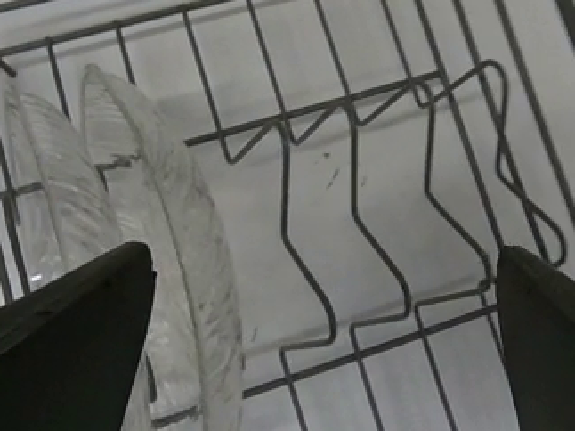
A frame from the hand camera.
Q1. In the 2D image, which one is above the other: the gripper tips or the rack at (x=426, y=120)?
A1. the rack at (x=426, y=120)

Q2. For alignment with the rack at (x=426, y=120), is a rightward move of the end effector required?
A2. yes

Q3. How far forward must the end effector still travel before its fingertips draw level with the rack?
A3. 0.158 m

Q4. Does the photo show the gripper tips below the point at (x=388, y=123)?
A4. yes

